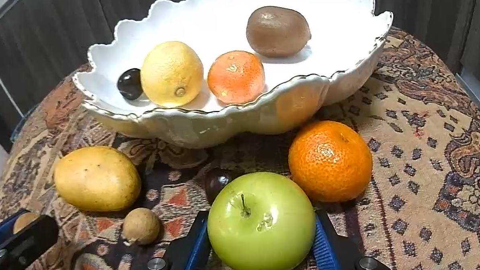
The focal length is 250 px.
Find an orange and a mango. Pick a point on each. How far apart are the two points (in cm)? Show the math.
Orange: pixel (330, 160), depth ≈ 11.7 cm
Mango: pixel (97, 178), depth ≈ 13.6 cm
Difference across the image ≈ 14.0 cm
Depth difference = 13.6 − 11.7 = 1.9 cm
Straight-line distance = √(difference across the image² + depth difference²) = √(14.0² + 1.9²) = 14.1 cm
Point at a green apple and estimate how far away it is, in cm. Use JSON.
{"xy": [260, 223], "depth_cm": 9.4}
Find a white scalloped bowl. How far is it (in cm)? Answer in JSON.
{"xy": [193, 122], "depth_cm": 11.4}
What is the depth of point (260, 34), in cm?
21.6
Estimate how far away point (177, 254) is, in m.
0.083
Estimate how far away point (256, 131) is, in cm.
14.0
